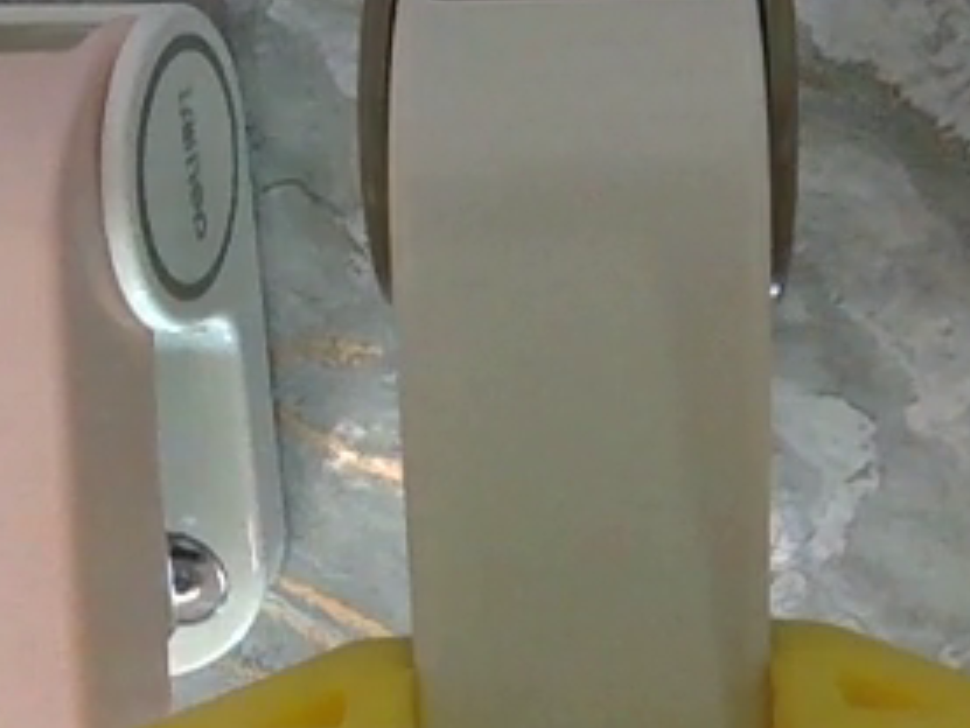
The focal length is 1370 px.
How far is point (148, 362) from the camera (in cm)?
10.2
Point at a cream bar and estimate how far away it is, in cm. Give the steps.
Pixel: (576, 393)
Edges: (404, 455), (768, 455)
Size in the image = 768 − 404 = 364 px
Physical size ≈ 2.1 cm
Distance = focal length × physical size ÷ size in the image = 1370 × 2.1 ÷ 364 = 7.9 cm
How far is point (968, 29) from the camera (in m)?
0.113
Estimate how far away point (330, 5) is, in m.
0.117
